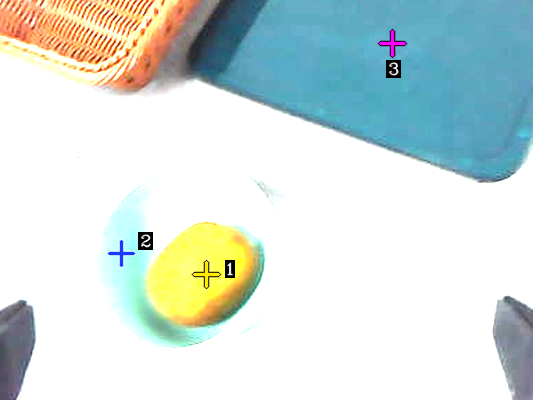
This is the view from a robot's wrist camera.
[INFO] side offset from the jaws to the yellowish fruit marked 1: 3.5 centimetres to the left
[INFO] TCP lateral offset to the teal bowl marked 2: 9.3 centimetres to the left
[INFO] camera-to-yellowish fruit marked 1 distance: 37.7 centimetres
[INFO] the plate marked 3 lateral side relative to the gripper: right
